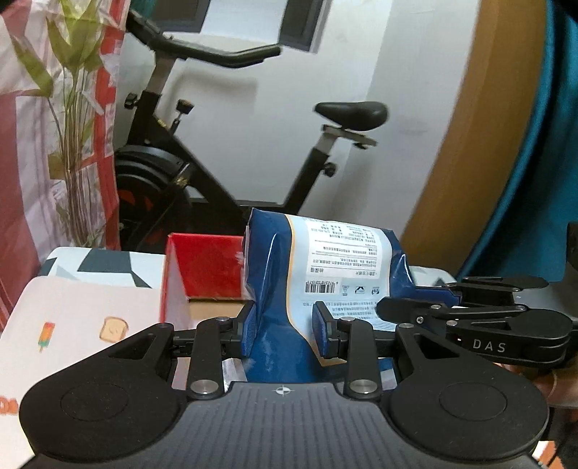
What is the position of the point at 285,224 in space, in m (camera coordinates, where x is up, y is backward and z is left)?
(0.010, -0.157, -0.001)

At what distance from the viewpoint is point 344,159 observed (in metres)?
1.182

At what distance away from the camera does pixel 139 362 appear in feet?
0.214

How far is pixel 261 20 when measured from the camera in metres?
0.857

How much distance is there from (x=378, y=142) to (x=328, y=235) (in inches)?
36.74

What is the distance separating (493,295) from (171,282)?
31.8cm

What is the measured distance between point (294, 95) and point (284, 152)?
0.824 ft

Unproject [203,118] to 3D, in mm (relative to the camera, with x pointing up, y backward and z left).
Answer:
(494, -958, 320)

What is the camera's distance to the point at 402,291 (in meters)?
0.180

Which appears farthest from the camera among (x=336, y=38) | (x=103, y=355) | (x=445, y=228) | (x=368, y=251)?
(x=336, y=38)

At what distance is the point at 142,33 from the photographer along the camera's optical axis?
0.462m

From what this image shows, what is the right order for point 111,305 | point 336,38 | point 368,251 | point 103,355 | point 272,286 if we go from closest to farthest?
point 103,355 → point 272,286 → point 368,251 → point 111,305 → point 336,38

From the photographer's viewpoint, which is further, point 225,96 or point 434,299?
point 225,96

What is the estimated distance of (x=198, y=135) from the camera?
993 millimetres

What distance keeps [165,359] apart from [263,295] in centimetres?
7.0

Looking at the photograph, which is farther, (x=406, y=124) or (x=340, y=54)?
(x=340, y=54)

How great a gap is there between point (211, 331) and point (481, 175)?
831mm

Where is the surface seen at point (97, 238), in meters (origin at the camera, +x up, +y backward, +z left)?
(0.011, -0.582, 0.488)

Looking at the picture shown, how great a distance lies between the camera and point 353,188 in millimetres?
1118

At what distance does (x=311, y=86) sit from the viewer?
967 millimetres

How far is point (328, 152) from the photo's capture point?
0.860 metres

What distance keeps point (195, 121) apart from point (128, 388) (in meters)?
1.092

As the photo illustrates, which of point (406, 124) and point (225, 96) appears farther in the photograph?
point (225, 96)
